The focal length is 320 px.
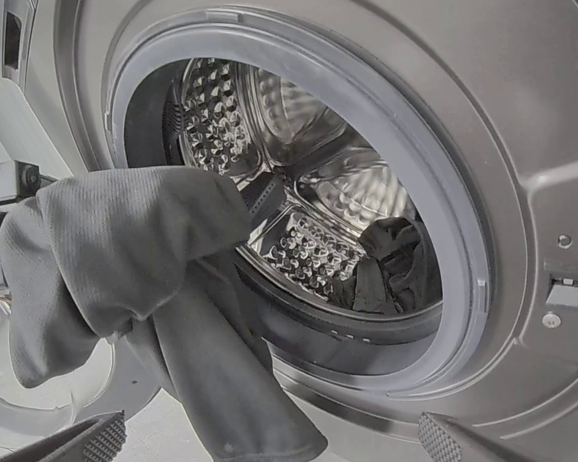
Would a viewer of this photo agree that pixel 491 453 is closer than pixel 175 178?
Yes

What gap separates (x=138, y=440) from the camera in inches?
25.33

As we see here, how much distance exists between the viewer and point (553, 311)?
11.1cm

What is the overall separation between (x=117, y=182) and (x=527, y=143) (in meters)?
0.189

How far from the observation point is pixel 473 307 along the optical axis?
0.134 meters

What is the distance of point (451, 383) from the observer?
178 mm

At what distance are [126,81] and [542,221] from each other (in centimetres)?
23.2

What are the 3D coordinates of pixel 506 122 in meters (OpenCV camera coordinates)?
(0.070, -0.036, 0.089)

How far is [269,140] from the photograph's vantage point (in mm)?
568

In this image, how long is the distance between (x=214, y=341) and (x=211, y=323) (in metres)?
0.013

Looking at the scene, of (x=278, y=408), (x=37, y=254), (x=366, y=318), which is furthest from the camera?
(x=366, y=318)

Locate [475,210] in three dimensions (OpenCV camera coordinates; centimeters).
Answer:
(6.9, -0.8, 10.9)

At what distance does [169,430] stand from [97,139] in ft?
2.278

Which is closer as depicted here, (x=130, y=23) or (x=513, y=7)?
(x=513, y=7)

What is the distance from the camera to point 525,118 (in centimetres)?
8.4

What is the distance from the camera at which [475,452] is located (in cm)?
6.6

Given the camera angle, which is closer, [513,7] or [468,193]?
[513,7]

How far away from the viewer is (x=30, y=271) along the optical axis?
0.135m

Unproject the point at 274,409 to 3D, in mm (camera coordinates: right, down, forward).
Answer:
(-9, 130, 210)

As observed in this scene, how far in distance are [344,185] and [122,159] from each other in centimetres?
36.3

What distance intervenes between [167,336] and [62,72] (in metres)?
0.241

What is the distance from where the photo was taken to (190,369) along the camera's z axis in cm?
20.3

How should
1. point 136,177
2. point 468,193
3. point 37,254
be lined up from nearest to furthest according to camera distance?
point 468,193 < point 37,254 < point 136,177
